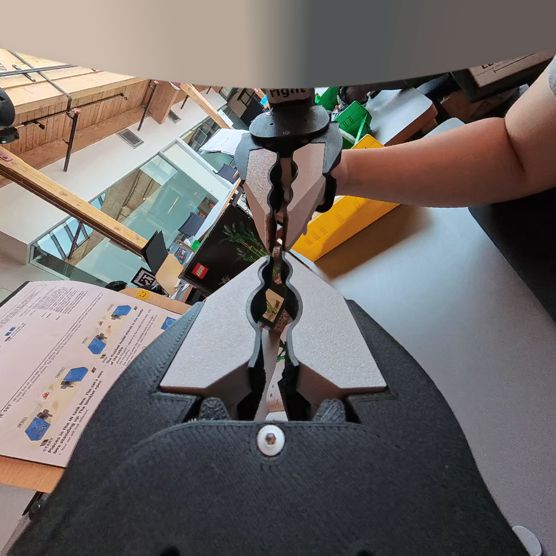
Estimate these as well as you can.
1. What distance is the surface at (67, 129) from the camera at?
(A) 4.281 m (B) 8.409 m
A
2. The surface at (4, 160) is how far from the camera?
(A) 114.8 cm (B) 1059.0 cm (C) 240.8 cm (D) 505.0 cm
C
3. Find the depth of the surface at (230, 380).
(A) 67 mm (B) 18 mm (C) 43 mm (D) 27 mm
A
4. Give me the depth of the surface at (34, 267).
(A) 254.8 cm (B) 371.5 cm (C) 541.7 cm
B
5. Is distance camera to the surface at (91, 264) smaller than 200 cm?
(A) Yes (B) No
B
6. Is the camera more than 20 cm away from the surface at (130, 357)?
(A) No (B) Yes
B
